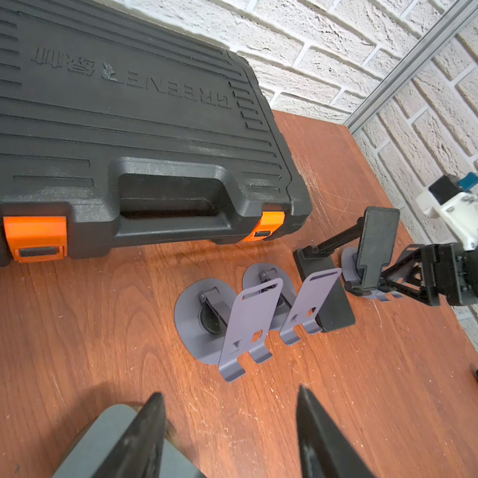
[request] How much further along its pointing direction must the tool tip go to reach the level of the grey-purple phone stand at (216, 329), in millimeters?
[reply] That'd be 155 millimeters.
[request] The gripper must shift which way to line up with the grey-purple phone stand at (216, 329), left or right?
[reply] Easy: left.
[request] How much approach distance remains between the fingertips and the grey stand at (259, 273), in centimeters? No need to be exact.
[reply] Around 23 centimeters to go.
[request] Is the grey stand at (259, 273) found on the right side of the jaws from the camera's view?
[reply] Yes
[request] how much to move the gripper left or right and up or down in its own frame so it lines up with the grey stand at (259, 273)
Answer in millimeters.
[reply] Shift 33 millimeters to the right and 97 millimeters down.
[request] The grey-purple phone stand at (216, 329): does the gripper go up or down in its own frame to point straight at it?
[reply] The gripper should go down.
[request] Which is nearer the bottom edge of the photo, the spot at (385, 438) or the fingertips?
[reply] The spot at (385, 438) is nearer the bottom of the photo than the fingertips.
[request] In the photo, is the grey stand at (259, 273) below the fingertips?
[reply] No.
